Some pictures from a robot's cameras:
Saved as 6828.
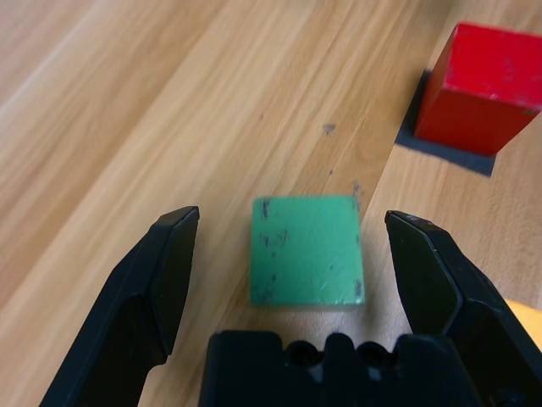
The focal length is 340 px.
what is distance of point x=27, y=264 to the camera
about 6.6 inches
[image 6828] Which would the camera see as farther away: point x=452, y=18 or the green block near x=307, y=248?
point x=452, y=18
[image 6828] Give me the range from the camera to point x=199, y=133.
about 7.4 inches
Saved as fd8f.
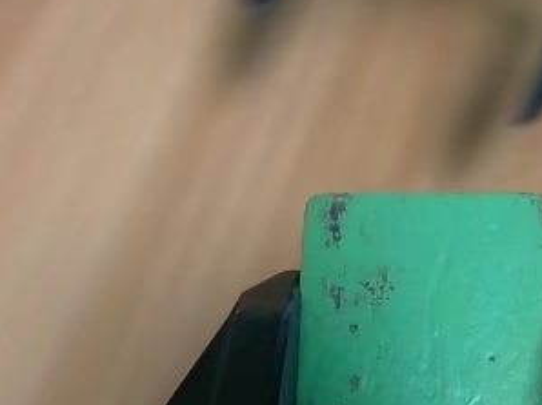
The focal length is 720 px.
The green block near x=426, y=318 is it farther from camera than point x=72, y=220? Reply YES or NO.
NO
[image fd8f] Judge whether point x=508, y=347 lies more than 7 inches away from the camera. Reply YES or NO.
NO
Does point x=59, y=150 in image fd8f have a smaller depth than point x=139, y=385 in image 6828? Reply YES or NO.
NO
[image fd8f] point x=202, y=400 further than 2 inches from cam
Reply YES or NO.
YES
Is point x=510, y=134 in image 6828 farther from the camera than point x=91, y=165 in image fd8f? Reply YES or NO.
NO
